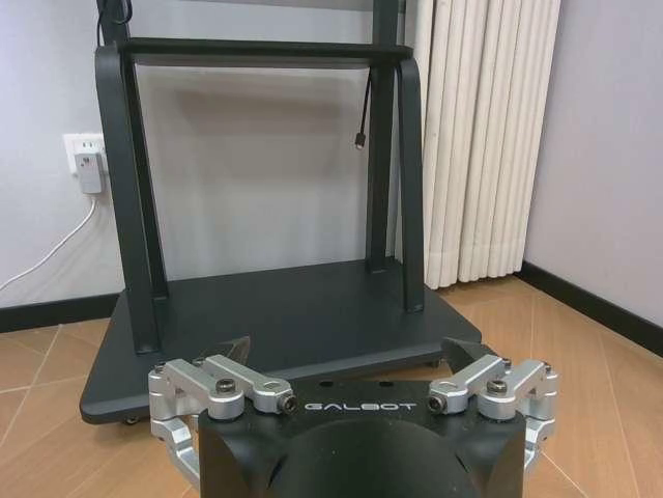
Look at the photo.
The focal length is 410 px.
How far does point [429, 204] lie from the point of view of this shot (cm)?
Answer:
approx. 100.0 cm
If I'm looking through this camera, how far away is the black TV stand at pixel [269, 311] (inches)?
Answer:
approx. 33.6 in
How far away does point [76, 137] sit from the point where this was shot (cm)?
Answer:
approx. 84.2 cm
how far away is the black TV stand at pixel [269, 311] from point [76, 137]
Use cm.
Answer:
approx. 54.6 cm
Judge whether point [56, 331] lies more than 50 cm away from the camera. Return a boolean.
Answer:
true
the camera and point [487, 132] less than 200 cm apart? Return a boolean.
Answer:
true
